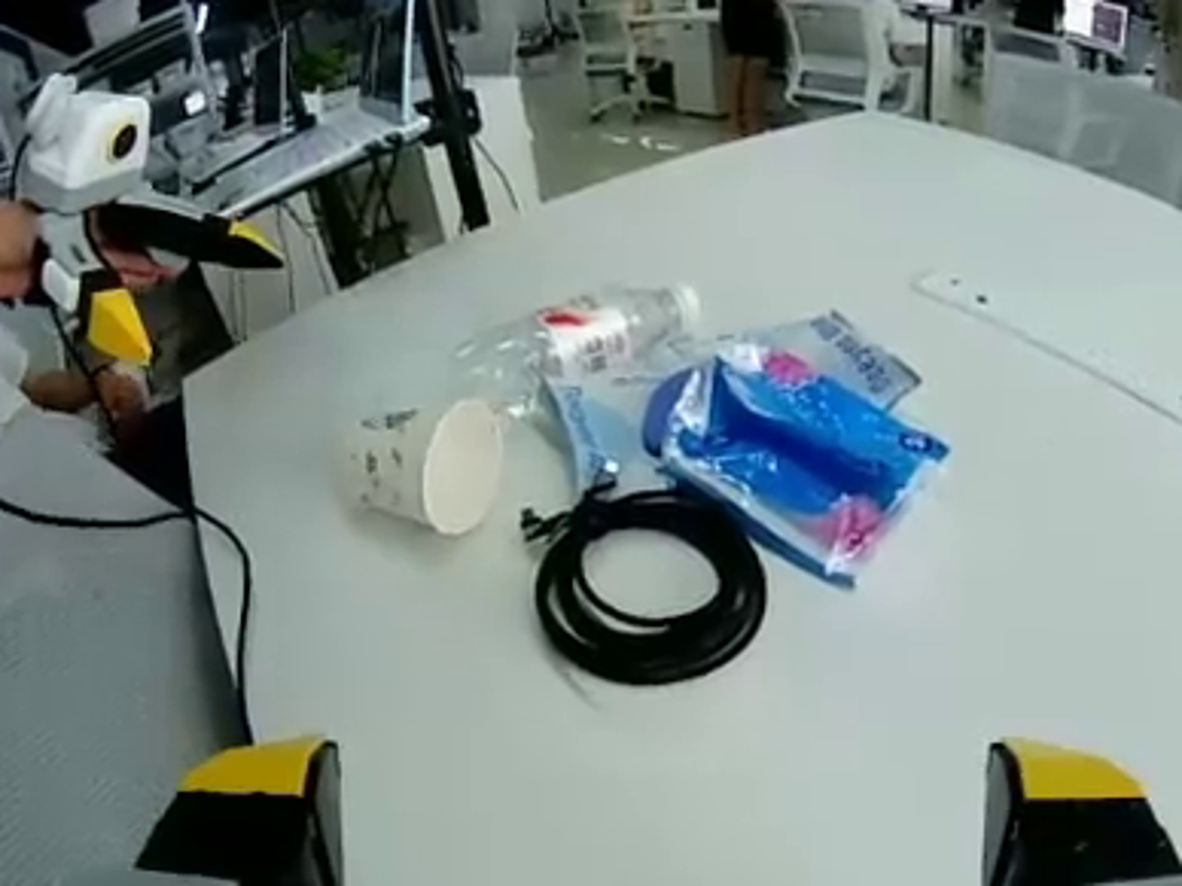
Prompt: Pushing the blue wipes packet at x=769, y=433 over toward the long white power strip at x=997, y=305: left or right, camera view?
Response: Right.

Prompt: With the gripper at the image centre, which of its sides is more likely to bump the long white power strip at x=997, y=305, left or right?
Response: Right.

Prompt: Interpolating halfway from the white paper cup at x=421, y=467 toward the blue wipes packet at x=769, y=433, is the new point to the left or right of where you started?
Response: Right.

